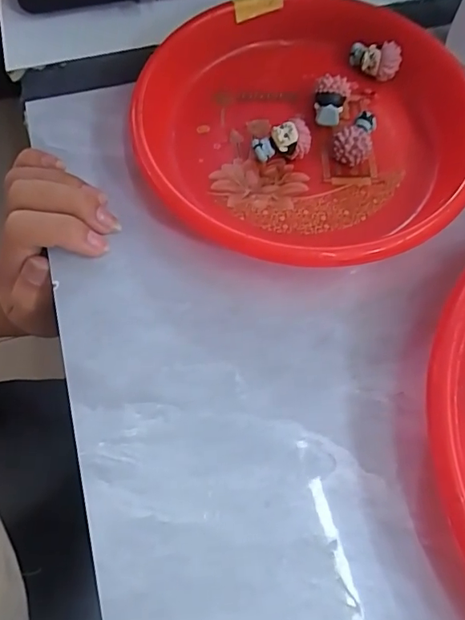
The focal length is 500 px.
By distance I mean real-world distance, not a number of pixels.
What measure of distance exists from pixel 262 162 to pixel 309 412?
13.4cm

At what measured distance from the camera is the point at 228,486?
7.94 inches

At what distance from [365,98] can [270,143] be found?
0.254 ft

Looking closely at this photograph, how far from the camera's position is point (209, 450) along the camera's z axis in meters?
0.21

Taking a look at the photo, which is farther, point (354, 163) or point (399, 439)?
point (354, 163)

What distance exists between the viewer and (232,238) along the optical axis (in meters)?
0.23

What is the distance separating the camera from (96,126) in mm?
285

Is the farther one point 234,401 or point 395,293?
point 395,293

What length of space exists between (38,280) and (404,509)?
19.7 cm

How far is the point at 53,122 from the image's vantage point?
0.939 feet

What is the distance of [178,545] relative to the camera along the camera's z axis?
0.19m

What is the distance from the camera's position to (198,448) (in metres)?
0.21

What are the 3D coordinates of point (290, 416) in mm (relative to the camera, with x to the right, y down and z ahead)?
(25, 46, 215)

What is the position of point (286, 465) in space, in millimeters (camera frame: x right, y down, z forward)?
(22, 64, 206)

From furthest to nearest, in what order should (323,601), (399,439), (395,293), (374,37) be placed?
(374,37), (395,293), (399,439), (323,601)

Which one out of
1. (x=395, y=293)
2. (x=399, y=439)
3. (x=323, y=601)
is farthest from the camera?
(x=395, y=293)

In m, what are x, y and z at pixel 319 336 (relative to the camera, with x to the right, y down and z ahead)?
(0.040, 0.012, 0.230)

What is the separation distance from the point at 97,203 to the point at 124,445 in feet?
0.39

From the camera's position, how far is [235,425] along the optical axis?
0.21m

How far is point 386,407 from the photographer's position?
0.22 meters

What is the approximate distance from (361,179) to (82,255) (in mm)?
150

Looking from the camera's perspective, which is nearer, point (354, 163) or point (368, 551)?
point (368, 551)

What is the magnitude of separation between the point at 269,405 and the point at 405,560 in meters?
0.08
